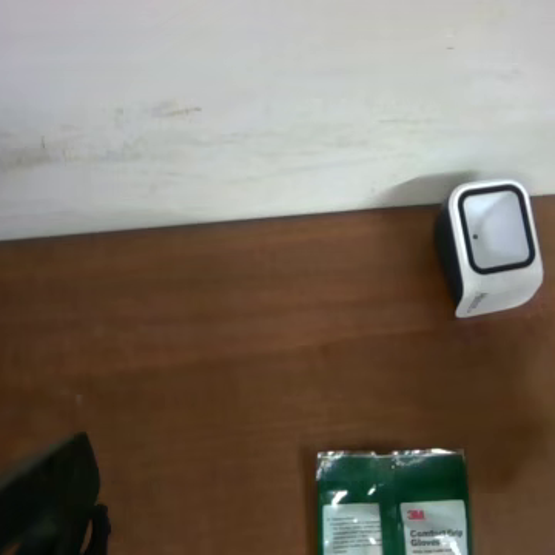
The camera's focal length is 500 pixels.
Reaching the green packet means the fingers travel 40 millimetres to the right, 304 millimetres down and 251 millimetres forward.
